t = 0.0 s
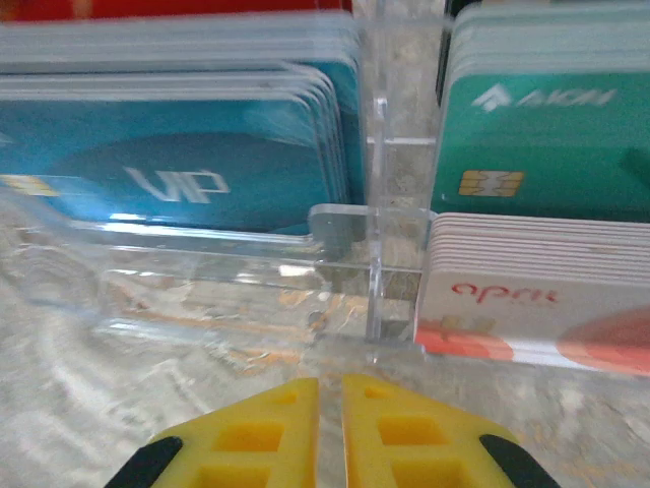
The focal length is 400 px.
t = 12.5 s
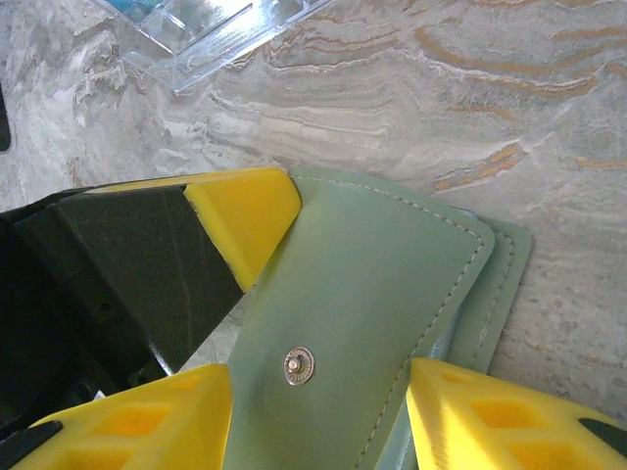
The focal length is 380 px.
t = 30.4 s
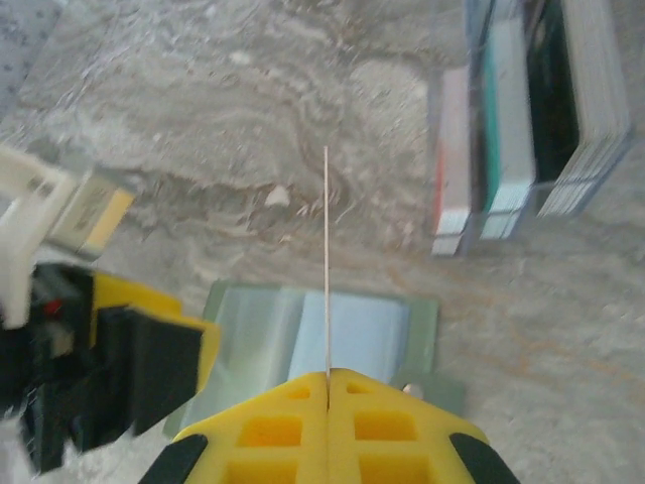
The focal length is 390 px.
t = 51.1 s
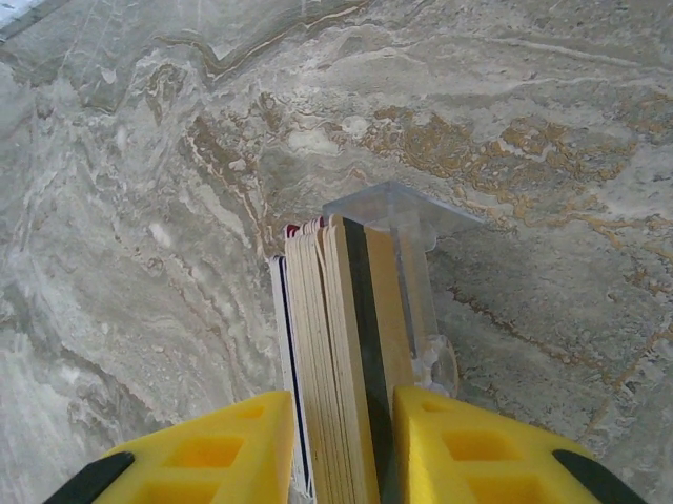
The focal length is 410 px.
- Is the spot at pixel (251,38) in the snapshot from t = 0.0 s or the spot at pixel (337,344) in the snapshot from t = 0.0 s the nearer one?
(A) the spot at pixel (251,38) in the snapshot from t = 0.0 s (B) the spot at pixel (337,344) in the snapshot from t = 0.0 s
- (A)
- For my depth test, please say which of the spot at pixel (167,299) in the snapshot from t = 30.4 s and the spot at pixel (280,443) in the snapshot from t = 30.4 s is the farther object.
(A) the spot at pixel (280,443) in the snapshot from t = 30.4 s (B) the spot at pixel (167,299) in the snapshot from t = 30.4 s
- (B)
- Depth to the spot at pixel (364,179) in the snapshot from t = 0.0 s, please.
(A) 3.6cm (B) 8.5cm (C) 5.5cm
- (B)
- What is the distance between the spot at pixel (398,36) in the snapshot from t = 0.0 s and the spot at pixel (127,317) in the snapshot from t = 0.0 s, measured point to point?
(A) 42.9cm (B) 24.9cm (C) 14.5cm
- (C)
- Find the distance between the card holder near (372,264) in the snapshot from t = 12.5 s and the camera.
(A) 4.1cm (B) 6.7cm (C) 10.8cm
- (C)
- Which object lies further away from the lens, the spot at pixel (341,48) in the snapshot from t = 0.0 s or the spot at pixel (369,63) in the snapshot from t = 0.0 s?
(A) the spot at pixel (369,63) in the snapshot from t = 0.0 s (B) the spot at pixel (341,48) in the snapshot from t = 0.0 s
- (A)
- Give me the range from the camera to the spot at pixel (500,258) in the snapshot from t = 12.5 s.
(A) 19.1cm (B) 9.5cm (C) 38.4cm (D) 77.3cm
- (B)
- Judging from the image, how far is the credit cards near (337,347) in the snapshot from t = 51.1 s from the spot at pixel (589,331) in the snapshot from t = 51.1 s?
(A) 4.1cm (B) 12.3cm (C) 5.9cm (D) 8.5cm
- (B)
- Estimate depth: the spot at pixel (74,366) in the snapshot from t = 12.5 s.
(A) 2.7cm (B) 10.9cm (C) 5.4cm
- (B)
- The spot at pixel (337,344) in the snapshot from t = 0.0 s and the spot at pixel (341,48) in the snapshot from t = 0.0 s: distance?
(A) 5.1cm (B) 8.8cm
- (B)
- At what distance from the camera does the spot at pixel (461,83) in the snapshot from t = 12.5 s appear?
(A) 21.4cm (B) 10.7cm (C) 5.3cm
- (B)
